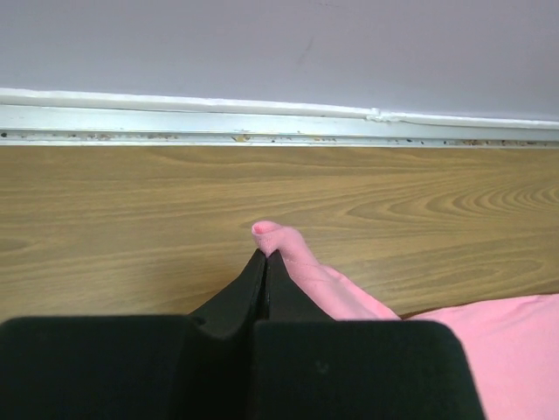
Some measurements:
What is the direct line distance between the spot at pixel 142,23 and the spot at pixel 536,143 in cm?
47.3
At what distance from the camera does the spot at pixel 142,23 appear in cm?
21.8
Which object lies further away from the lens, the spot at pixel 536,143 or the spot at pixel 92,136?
spot at pixel 536,143
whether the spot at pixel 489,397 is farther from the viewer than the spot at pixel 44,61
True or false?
true
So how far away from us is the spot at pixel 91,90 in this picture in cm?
27.1
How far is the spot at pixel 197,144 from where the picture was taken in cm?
28.6
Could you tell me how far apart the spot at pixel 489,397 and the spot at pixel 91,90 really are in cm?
43.4
